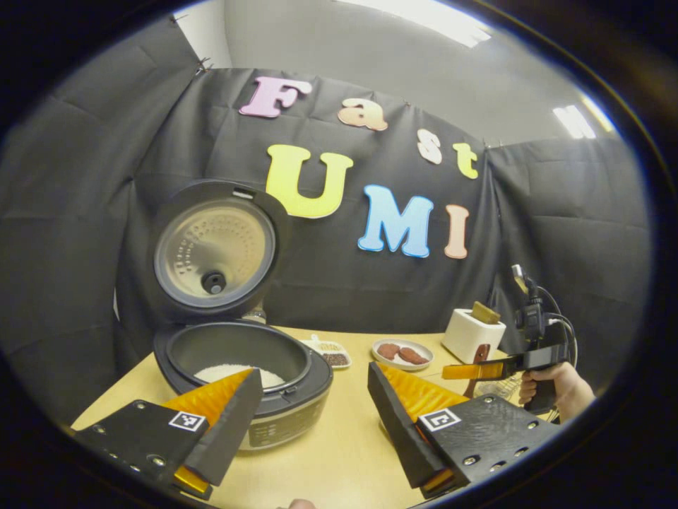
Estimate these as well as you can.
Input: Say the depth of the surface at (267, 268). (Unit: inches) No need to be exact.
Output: 17in.
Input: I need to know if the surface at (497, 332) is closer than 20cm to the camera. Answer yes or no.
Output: No.
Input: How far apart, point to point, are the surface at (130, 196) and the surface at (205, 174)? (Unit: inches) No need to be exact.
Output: 13in.
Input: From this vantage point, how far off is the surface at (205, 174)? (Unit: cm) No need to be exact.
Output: 68cm.
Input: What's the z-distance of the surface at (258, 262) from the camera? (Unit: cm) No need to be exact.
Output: 41cm.
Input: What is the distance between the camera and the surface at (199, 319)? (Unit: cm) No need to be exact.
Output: 32cm.
